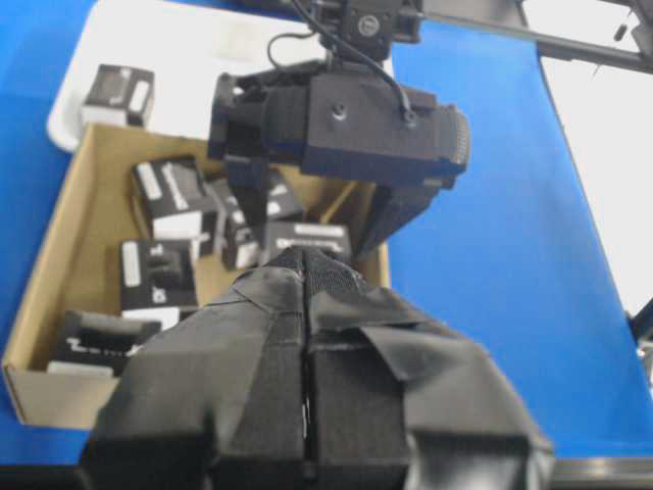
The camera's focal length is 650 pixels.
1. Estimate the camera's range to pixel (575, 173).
Around 0.631m.
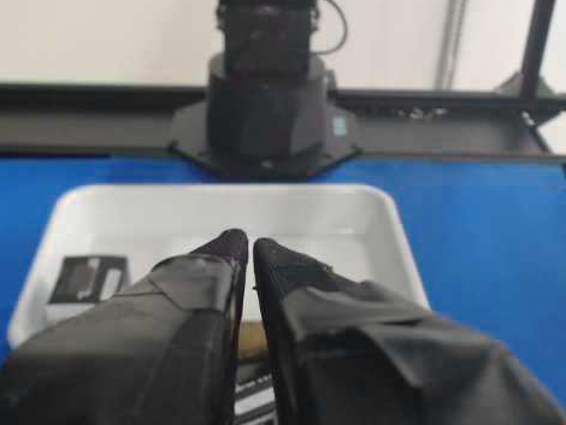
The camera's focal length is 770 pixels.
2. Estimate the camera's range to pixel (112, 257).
Around 0.548m.
